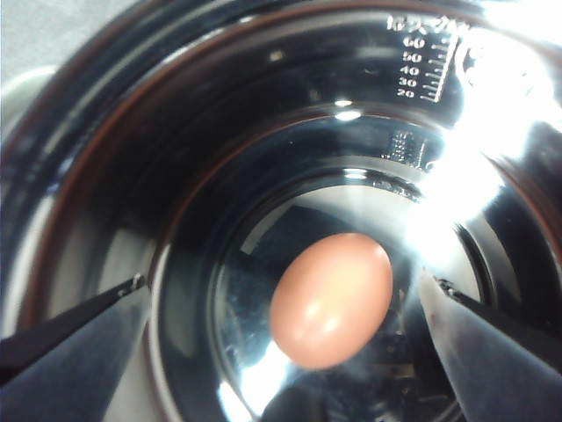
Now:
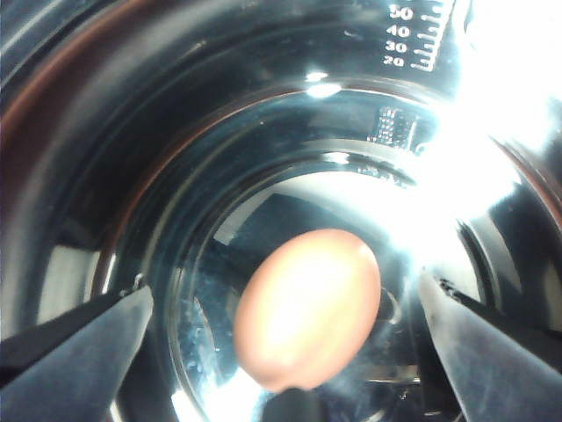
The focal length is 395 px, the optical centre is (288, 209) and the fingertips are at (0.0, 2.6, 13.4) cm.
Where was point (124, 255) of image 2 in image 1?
[174, 248]
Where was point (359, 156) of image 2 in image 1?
[375, 172]
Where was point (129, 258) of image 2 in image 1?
[178, 251]
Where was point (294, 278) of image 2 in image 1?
[319, 273]
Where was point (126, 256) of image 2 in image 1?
[176, 249]
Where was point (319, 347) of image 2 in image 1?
[339, 332]
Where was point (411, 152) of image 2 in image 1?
[421, 169]
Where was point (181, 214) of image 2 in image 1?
[222, 217]
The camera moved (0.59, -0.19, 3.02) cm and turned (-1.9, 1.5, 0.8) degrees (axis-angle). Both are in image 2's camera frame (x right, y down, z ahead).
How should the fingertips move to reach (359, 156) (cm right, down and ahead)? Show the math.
In image 1: (375, 172)
Lens distortion: small
With the camera's turn undone = (375, 172) rotated by (1.9, -1.5, -0.8) degrees = (364, 158)
Shift in x = 364 - 359 = 5 px, too small to triangulate
Depth: about 19.5 cm
Right of the camera = (x - centre x) * depth / focal length = (359 - 288) * 19.5 / 395 = 3.5 cm
Down from the camera = (y - centre y) * depth / focal length = (156 - 209) * 19.5 / 395 = -2.6 cm
From the fingertips = (right, down, depth) - fingertips = (3.5, -2.6, 19.5) - (0.0, 2.6, 13.4) = (3.5, -5.2, 6.1) cm
Is that point where the fingertips would close? no
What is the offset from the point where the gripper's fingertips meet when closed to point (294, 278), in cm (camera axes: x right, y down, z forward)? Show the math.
In image 1: (319, 273)
Lens distortion: small
With the camera's turn undone = (319, 273) rotated by (1.9, -1.5, -0.8) degrees = (309, 259)
Shift in y = 259 - 278 = -19 px
Pixels from centre = 259 - 209 = 50 px
Depth = (focal length * move down - pixels from centre * move ahead) / shift = (395 * (-0.19) - 50 * 3.02) / (-19) = (-75.05 - 151) / (-19) = -226.05 / (-19) = 11.9 cm
Right of the camera = (x - centre x) * depth / focal length = (294 - 288) * 11.9 / 395 = 0.2 cm
Down from the camera = (y - centre y) * depth / focal length = (278 - 209) * 11.9 / 395 = 2.1 cm
From the fingertips = (right, down, depth) - fingertips = (0.2, 2.1, 11.9) - (0.0, 2.6, 13.4) = (0.2, -0.5, -1.5) cm
Is that point where the fingertips would close? maybe
